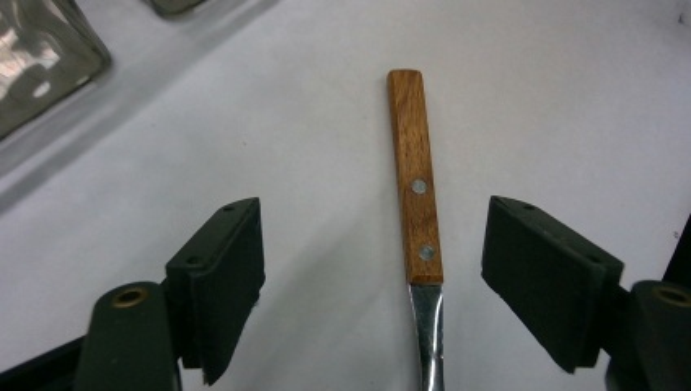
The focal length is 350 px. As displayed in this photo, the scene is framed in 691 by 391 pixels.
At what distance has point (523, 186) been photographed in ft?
0.52

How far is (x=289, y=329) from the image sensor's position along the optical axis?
12.5cm

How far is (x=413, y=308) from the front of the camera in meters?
0.13

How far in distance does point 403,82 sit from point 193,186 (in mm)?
101

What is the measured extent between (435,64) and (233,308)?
0.15 metres

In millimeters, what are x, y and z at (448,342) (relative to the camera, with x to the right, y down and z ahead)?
(39, 55, 130)

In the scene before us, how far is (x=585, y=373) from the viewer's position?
0.12 metres

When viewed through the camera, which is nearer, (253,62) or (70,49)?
(70,49)

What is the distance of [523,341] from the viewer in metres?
0.13

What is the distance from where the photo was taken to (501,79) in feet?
0.59

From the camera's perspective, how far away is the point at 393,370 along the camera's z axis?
0.12m

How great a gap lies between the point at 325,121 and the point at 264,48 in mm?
50

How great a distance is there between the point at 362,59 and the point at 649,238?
6.10 inches

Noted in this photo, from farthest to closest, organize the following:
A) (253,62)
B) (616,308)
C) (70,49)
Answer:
(253,62) > (70,49) > (616,308)

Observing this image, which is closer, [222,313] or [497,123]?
[222,313]

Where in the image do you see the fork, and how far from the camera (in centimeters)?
(418, 237), 13.2 centimeters

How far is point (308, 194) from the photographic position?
0.14 m

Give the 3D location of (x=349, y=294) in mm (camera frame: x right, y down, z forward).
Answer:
(2, 37, 132)
